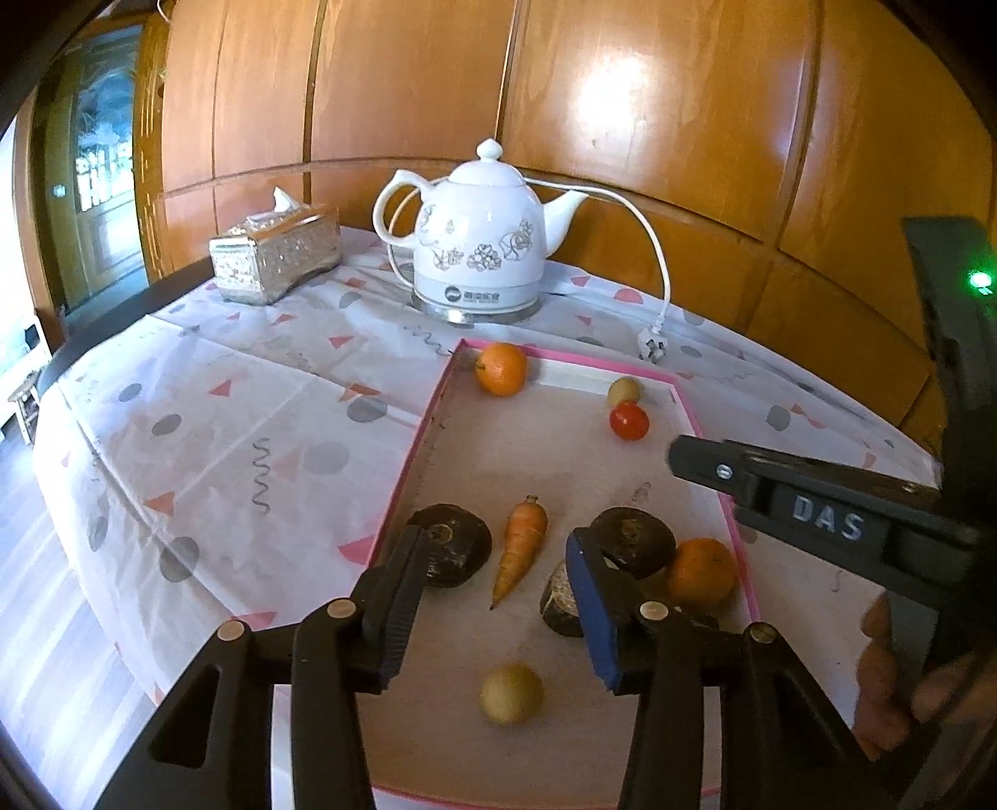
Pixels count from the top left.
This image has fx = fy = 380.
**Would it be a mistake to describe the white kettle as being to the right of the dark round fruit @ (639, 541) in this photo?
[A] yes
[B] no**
A

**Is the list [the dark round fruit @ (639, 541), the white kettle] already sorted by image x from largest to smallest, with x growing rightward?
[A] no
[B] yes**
B

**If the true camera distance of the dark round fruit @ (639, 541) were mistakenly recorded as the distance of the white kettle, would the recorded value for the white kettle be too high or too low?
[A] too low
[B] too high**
A

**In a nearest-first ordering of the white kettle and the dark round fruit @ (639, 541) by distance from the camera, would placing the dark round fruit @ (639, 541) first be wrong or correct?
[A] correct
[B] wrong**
A

